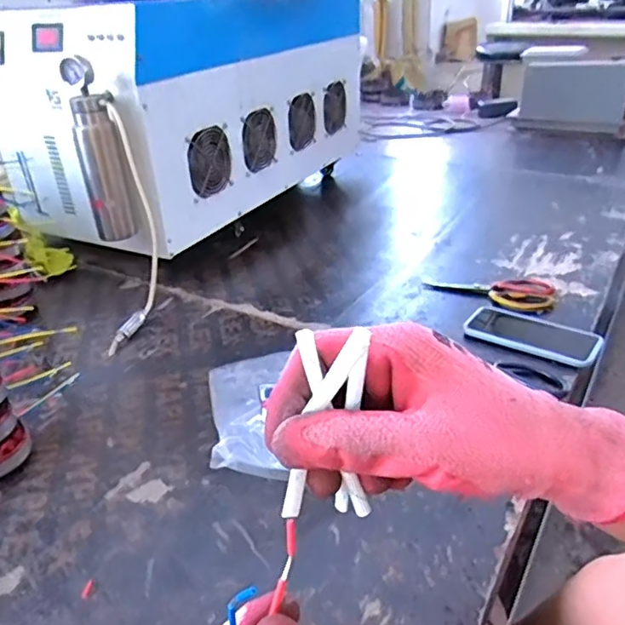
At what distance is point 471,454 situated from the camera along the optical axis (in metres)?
0.221

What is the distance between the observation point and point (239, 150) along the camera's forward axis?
107.5cm

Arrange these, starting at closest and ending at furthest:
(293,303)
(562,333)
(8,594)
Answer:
1. (8,594)
2. (562,333)
3. (293,303)

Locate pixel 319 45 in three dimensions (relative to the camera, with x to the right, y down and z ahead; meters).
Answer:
(0.015, -0.547, 1.204)

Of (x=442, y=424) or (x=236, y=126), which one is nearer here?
(x=442, y=424)

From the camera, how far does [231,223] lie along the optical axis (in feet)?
3.679

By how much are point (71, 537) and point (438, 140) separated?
4.926ft

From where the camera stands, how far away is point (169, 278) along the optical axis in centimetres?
99.6

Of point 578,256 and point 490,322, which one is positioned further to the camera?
point 578,256

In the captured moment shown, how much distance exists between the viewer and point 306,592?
481 millimetres

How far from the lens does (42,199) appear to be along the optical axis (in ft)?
3.358

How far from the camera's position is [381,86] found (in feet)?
7.247

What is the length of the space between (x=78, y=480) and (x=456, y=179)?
1114mm

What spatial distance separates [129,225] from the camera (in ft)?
2.998

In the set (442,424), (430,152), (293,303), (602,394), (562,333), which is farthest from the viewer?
(430,152)

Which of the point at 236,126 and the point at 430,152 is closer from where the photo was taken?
the point at 236,126

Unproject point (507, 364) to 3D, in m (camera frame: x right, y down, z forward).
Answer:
(0.245, 0.065, 0.738)

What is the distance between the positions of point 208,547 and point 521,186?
3.468ft

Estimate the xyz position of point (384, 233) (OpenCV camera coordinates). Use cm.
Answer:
(14.2, -15.5, 115.7)

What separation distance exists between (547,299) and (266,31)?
0.666 metres

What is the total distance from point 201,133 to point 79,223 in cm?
27.7

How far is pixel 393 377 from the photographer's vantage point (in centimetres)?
23.5

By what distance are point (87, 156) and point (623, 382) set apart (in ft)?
4.275
